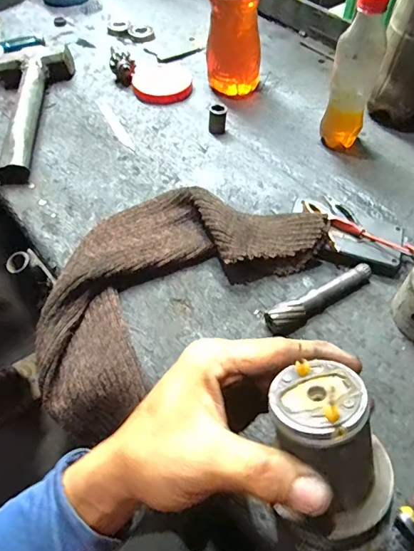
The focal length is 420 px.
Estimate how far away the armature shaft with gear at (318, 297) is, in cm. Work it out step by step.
Edges: (268, 329), (369, 266)
Actual size: about 11.3 cm
Size in the image = sqrt((369 - 268)^2 + (329 - 266)^2) = 119 px
Distance from the camera = focal length * actual size / size in the image = 420 * 11.3 / 119 = 39.9 cm
